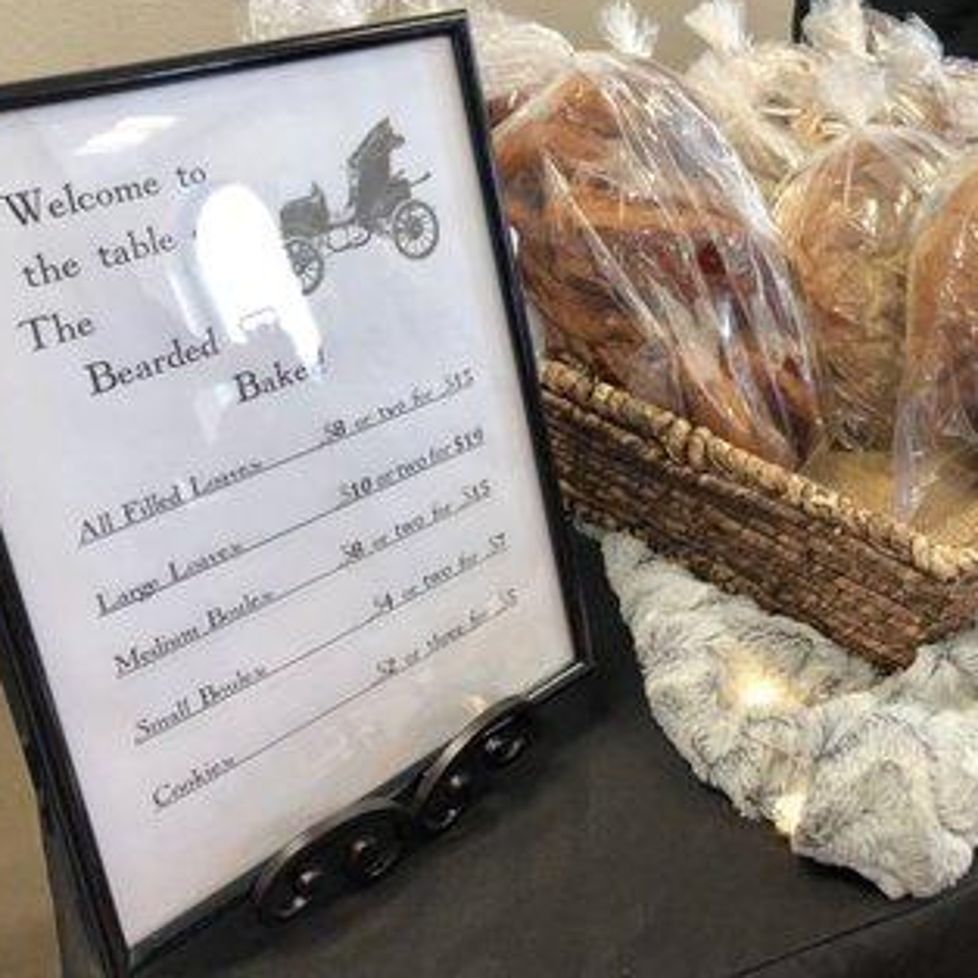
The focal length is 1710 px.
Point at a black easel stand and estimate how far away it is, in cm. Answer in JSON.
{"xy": [390, 820], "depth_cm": 79.1}
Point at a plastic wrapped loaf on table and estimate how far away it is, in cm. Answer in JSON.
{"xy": [658, 250], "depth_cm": 95.9}
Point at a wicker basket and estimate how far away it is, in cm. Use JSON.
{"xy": [867, 546], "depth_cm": 86.1}
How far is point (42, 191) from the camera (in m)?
0.69
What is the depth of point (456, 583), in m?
0.83
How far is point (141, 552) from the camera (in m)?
0.72
